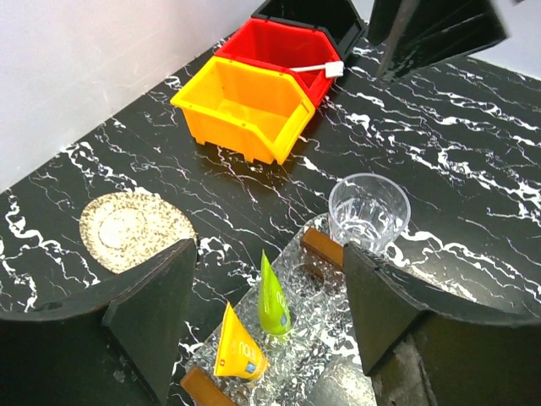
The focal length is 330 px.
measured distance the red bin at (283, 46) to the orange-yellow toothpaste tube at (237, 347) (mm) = 520
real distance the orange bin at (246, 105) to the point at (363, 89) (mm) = 206
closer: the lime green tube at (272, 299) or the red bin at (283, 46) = lime green tube
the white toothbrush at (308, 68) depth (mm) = 546
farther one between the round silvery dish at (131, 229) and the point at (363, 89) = point at (363, 89)
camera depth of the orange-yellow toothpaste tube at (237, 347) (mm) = 240
